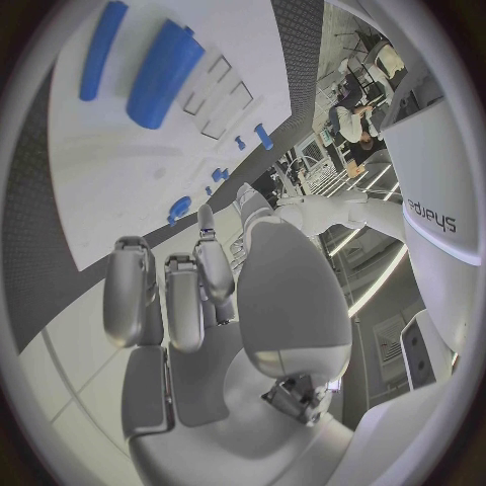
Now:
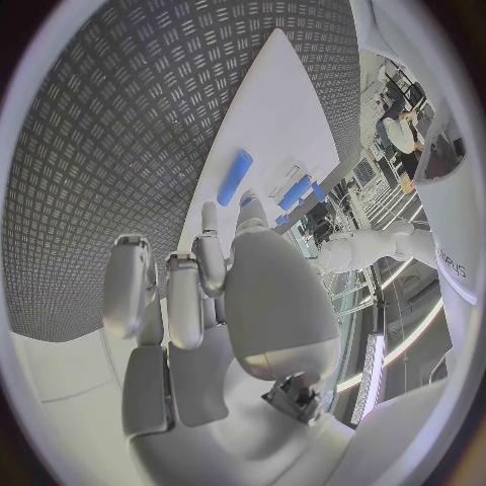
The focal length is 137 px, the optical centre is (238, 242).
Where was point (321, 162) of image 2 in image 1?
[269, 94]
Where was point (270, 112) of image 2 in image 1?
out of view
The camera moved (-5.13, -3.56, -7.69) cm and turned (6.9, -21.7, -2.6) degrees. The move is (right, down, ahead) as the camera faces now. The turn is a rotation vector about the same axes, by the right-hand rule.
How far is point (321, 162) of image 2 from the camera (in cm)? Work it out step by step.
Same point in image 1: (269, 94)
Lens distortion: too large to triangulate
Depth ~ 23.8 cm
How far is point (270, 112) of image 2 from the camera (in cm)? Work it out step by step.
Same point in image 1: out of view, so can't triangulate
Depth ~ 9.8 cm
